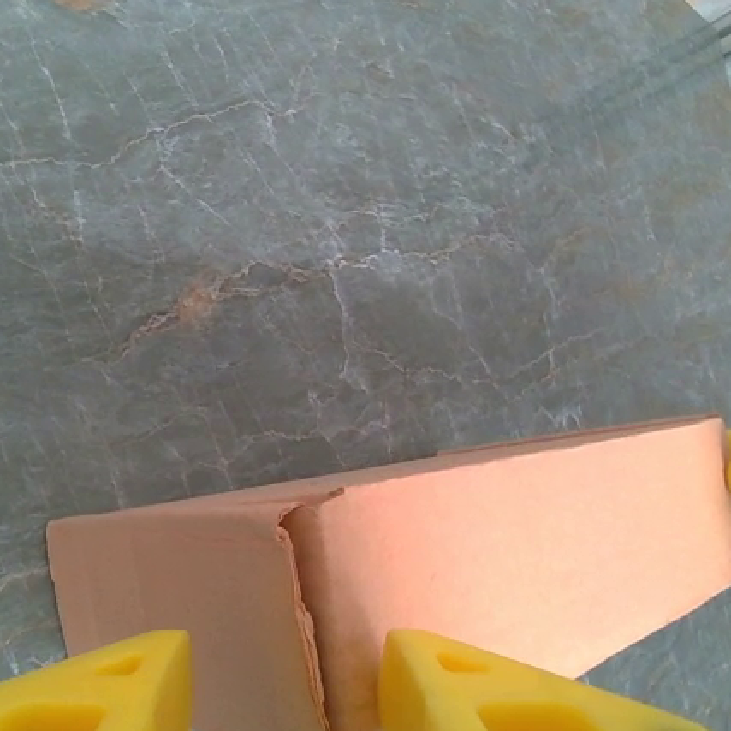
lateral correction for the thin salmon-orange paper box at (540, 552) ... Right.
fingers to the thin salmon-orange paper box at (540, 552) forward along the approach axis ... 0.03 meters.
